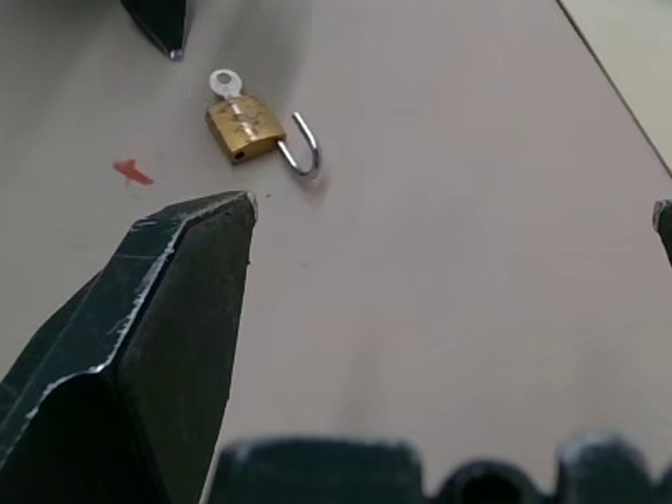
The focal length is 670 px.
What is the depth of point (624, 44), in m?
0.315
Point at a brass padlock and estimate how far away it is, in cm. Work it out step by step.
Pixel: (245, 128)
Edges: (238, 164), (272, 110)
Span in the image = √((272 − 238)² + (164 − 110)²) = 64 px
True span ≈ 2.4 cm
Distance from the camera = focal length × true span / span in the image = 670 × 2.4 / 64 = 25.1 cm
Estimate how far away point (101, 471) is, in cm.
6.1
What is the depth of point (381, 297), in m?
0.222
